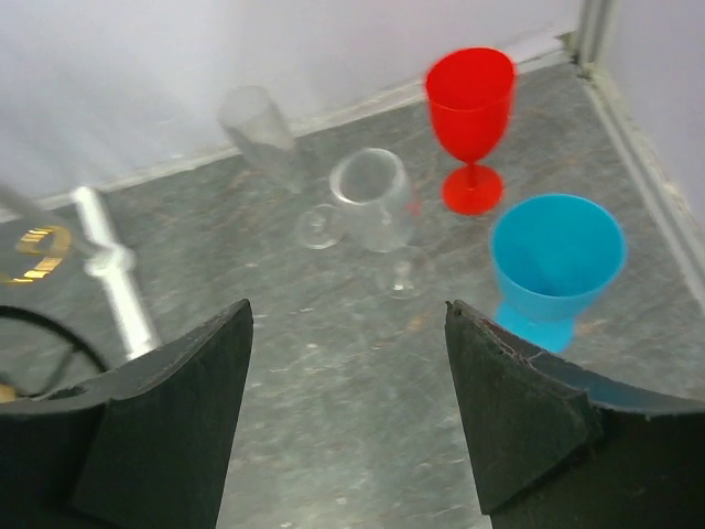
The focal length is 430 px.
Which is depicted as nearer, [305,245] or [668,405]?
[668,405]

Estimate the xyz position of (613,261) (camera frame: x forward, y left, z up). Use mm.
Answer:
(288, -176, 3)

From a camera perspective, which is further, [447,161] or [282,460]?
[447,161]

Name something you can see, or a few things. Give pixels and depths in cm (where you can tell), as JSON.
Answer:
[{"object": "clear glass", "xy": [372, 204]}, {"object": "red glass", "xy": [470, 105]}, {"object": "blue cup", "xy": [553, 265], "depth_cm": 37.0}]

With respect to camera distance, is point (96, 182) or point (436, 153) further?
point (96, 182)

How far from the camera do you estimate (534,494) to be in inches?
3.12

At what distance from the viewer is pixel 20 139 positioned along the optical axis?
2.041 feet

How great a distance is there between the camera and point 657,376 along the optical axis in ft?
1.25

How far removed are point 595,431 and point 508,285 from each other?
250 mm

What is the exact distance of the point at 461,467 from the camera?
39.2 centimetres

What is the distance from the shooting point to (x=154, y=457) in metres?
0.08

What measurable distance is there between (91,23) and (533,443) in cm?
61.9

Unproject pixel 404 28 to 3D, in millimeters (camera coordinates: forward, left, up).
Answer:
(549, -68, 306)

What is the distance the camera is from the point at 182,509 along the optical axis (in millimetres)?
90

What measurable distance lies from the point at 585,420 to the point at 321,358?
432 mm

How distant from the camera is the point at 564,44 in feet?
1.99

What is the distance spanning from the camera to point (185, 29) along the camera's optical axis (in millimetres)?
511

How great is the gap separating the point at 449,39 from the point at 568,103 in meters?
0.18
